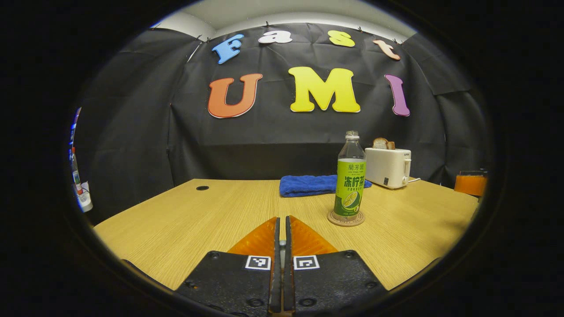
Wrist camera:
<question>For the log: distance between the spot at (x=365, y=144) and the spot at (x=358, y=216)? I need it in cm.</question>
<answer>Roughly 44.5 centimeters in a straight line.</answer>
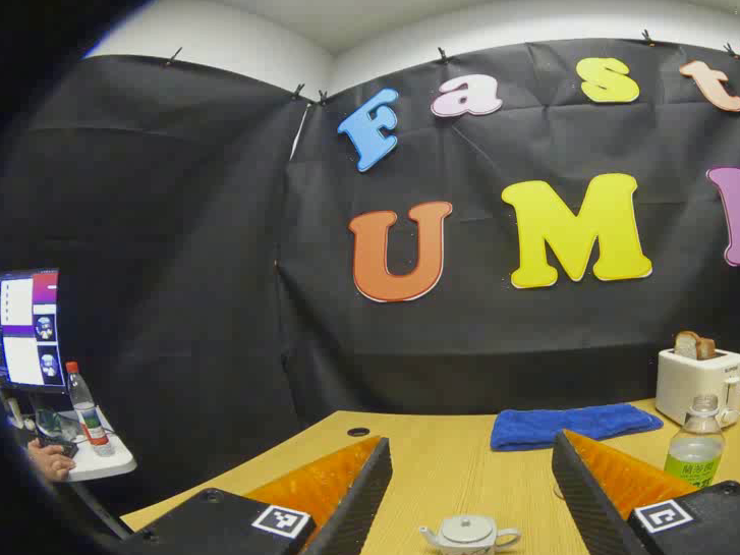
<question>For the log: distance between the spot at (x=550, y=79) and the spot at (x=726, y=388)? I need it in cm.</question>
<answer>Roughly 102.4 centimeters in a straight line.</answer>
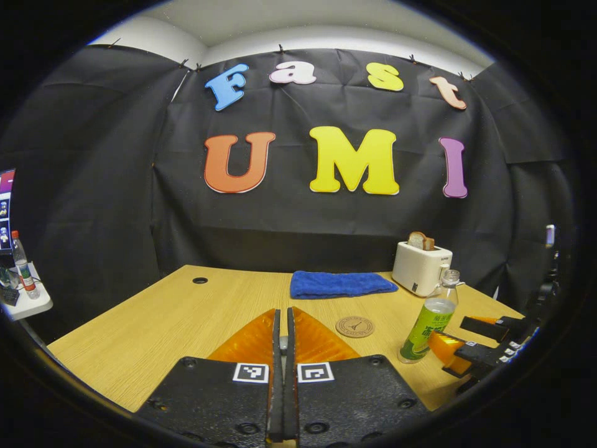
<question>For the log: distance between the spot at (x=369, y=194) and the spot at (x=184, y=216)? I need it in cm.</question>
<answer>Roughly 74.5 centimeters in a straight line.</answer>
